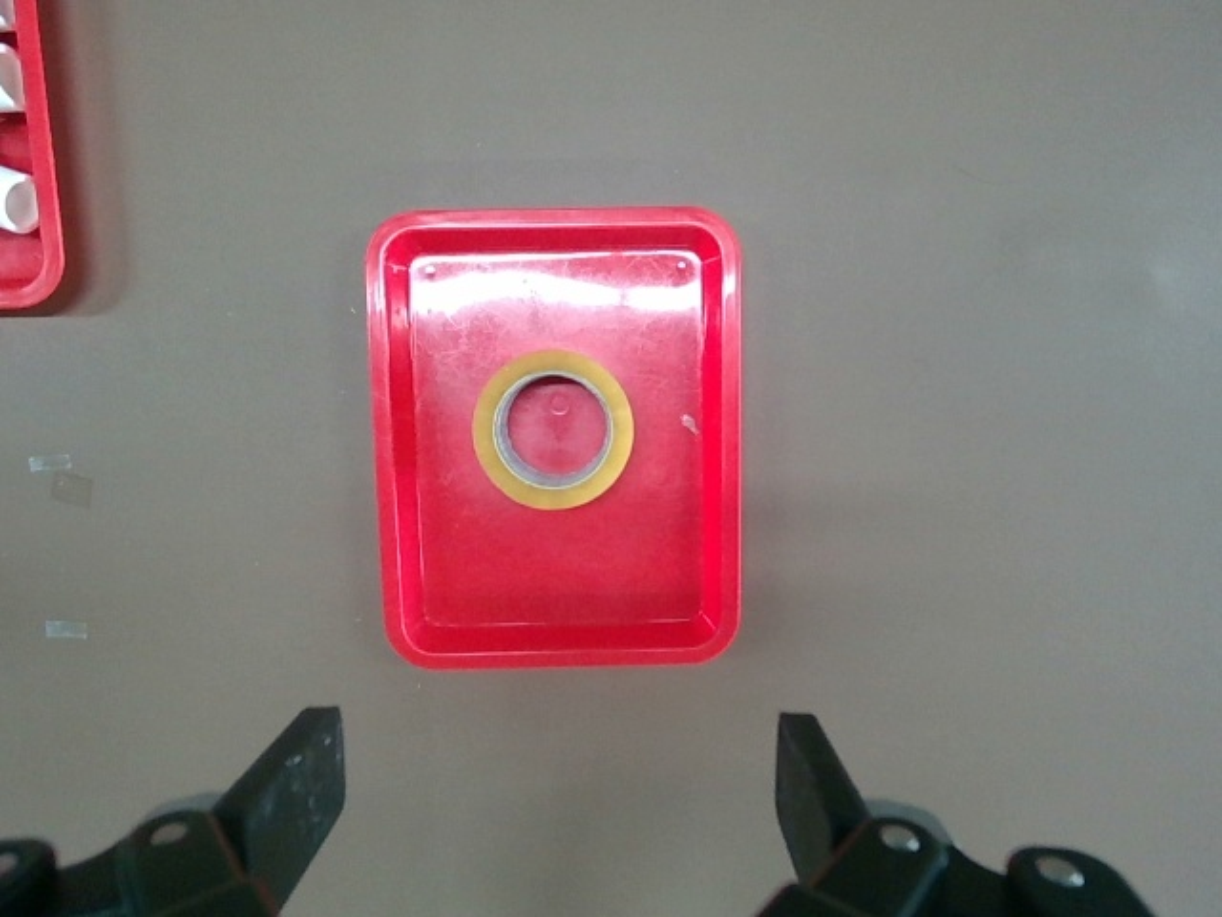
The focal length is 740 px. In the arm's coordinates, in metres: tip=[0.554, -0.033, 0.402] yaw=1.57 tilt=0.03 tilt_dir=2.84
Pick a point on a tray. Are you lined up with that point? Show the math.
Tray: pixel (440, 556)
Going straight down, the gripper lands at: (590, 503)
Gap right in the image: about -0.118 m
Gap up in the image: about -0.047 m
Image right, in the arm's axes = (cos(yaw), sin(yaw)) = (cos(1.57), sin(1.57)) = (0.001, 1.000)
Image up, in the arm's axes = (-sin(yaw), cos(yaw)) = (-1.000, 0.001)
Move = gap right * image right + gap up * image up = -0.118 * (0.001, 1.000) + (-0.047) * (-1.000, 0.001) = (0.047, -0.118) m
Target = tip + move = (0.554, -0.033) + (0.047, -0.118) = (0.601, -0.151) m
Distance to move = sqrt(0.047^2 + (-0.118)^2) = 0.127 m
Lined up (within 0.02 m)? 0.127 >= 0.02, so no
